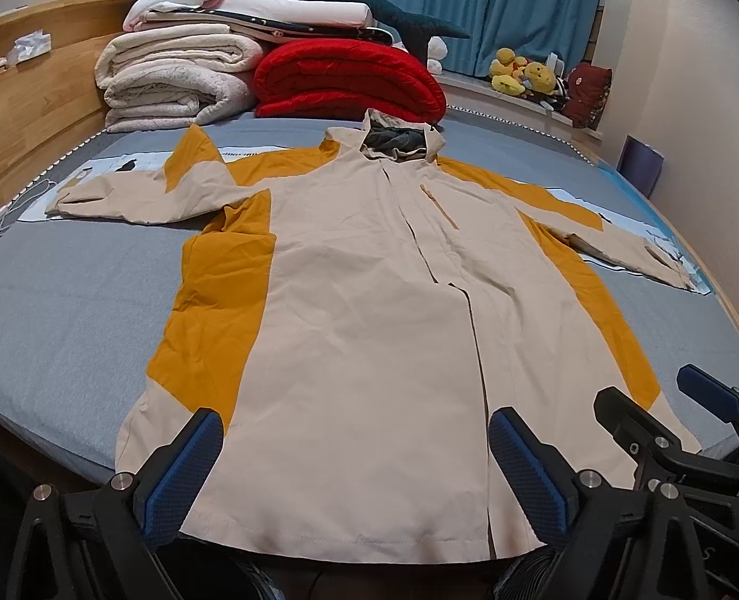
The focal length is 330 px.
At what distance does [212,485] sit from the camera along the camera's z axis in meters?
0.198

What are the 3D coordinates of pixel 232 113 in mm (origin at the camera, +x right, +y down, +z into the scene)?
(-412, -581, 834)

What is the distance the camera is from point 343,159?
0.595m

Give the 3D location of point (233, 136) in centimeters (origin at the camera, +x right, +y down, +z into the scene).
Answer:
(-34.7, -43.0, 72.8)

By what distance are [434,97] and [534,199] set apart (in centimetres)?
45.0

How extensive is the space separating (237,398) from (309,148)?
1.912 ft

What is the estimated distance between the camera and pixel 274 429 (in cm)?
24.3

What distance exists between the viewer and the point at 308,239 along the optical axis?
42.8 cm

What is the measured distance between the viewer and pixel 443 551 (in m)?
0.191

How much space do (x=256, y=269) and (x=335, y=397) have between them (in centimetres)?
16.7

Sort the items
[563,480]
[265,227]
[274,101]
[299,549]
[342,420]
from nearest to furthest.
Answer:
[563,480]
[299,549]
[342,420]
[265,227]
[274,101]

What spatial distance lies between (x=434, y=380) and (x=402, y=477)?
9.0 cm

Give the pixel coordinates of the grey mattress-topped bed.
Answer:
[54,322]

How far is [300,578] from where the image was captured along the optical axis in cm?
40.8

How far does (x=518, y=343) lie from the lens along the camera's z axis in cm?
31.7

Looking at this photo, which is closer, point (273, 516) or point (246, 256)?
point (273, 516)

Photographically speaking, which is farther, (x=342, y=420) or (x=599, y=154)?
(x=599, y=154)

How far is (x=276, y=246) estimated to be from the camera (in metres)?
0.360
